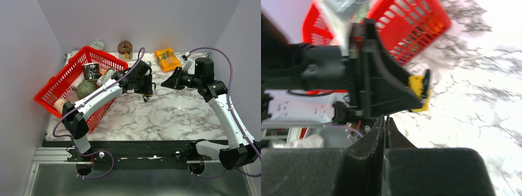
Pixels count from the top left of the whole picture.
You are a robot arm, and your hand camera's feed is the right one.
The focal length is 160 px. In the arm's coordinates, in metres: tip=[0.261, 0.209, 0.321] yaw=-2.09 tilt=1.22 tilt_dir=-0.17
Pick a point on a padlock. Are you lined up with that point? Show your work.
Padlock: pixel (418, 92)
Where the gripper would land if lowered straight down: (480, 127)
Gap right in the image ≈ -0.016 m
Gap up in the image ≈ 0.045 m
Image right, in the arm's axes = (cos(yaw), sin(yaw)) = (cos(-2.09), sin(-2.09)) = (-0.496, -0.868)
Image up, in the arm's axes = (-sin(yaw), cos(yaw)) = (0.868, -0.496)
Move = gap right · image right + gap up · image up = -0.016 · (-0.496, -0.868) + 0.045 · (0.868, -0.496) = (0.047, -0.008) m
New position = tip + move = (0.261, 0.209) + (0.047, -0.008) = (0.308, 0.201) m
Distance to move = √(0.047² + (-0.008)²) = 0.048 m
Lined up (within 0.02 m)? 0.048 ≥ 0.02, so no
